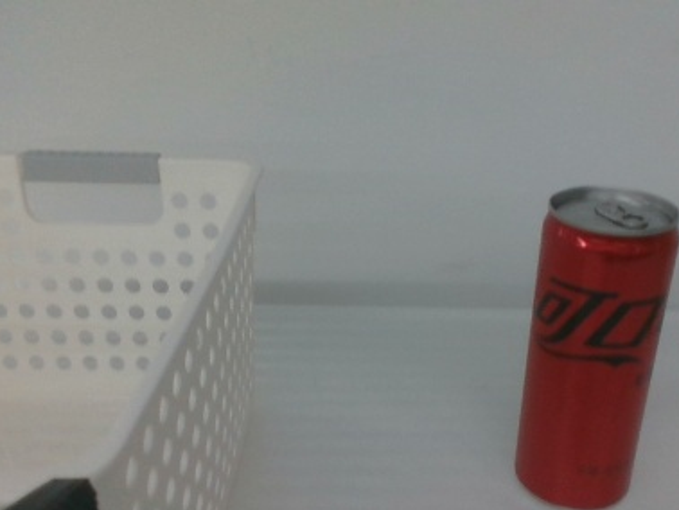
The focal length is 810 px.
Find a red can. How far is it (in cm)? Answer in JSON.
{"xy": [595, 351], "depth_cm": 34.2}
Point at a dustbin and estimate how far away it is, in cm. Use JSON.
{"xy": [47, 360], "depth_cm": 45.5}
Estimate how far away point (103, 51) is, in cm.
54.3
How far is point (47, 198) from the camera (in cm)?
43.1
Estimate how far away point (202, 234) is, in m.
0.43
